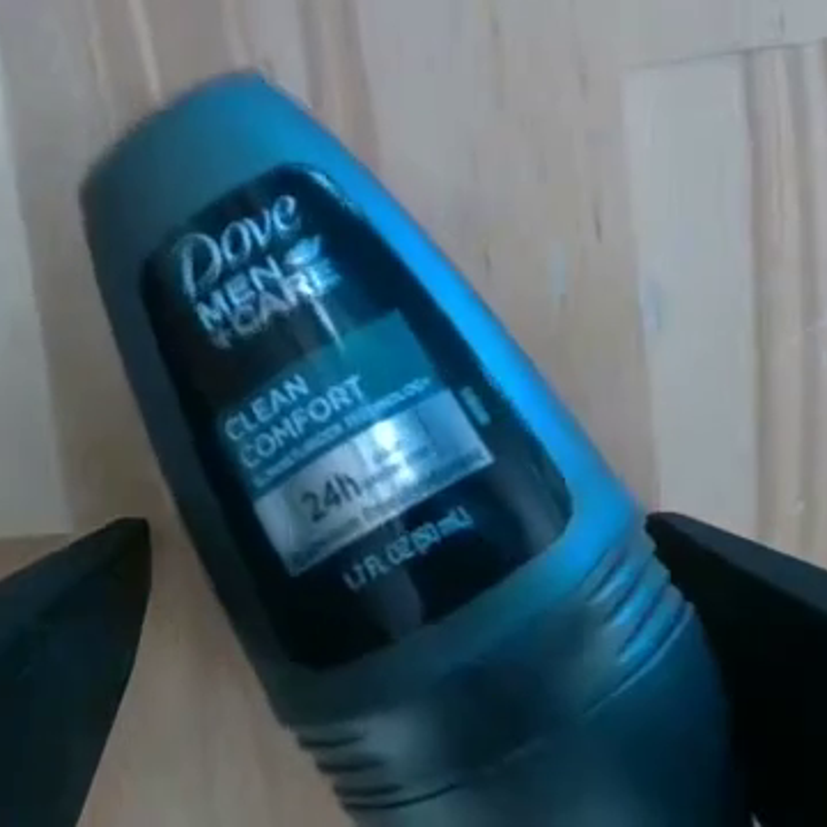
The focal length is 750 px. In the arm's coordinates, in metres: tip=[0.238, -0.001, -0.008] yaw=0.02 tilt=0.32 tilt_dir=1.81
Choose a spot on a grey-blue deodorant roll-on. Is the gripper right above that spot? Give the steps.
Grey-blue deodorant roll-on: at (382, 449)
Where the gripper would land: (413, 540)
Gap right in the image: about -0.004 m
Gap up in the image: about 0.017 m
Image right, in the arm's axes = (cos(yaw), sin(yaw)) = (cos(0.02), sin(0.02)) = (1.000, 0.020)
Image up, in the arm's axes = (-sin(yaw), cos(yaw)) = (-0.020, 1.000)
Move = gap right * image right + gap up * image up = -0.004 * (1.000, 0.020) + 0.017 * (-0.020, 1.000) = (-0.004, 0.017) m
Target = tip + move = (0.238, -0.001) + (-0.004, 0.017) = (0.234, 0.016) m
Length of the move = sqrt((-0.004)^2 + 0.017^2) = 0.017 m
Lined up (within 0.02 m)? 0.017 < 0.02, so yes
